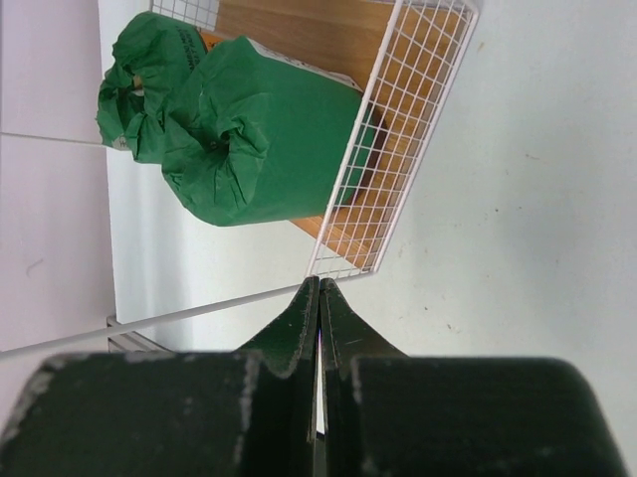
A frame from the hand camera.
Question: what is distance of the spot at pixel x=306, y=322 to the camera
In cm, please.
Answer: 9.8

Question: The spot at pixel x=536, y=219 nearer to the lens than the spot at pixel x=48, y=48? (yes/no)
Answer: yes

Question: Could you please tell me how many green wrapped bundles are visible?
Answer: There are two green wrapped bundles visible.

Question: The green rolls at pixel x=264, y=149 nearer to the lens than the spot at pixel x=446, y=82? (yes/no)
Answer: yes

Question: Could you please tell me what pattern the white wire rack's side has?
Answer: The side of the white wire rack has a grid pattern of small openings.

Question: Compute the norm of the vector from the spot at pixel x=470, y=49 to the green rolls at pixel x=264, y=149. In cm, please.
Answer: 14.7

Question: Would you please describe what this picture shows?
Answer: The picture shows green wrapped bundles beside a white wire grid on a brown surface, with a pale surface around them and dark gripper parts in the foreground.

